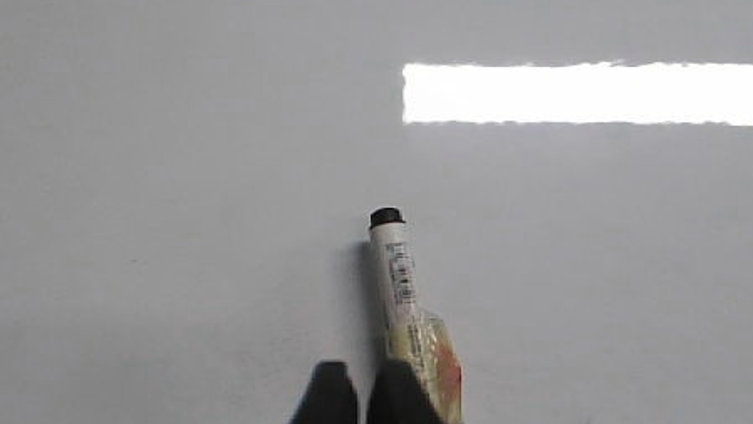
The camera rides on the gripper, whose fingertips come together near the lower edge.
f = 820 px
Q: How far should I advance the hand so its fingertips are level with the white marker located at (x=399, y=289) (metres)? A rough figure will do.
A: 0.20 m forward.
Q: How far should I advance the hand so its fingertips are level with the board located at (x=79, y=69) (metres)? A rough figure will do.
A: 0.28 m forward.
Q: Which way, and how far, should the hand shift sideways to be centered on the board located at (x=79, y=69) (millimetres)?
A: Approximately 127 mm to the left.
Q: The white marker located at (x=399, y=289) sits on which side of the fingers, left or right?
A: Right, that's it.
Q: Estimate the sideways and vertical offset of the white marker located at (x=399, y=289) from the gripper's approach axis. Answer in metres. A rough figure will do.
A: It's 0.02 m to the right and 0.08 m down in the gripper's frame.
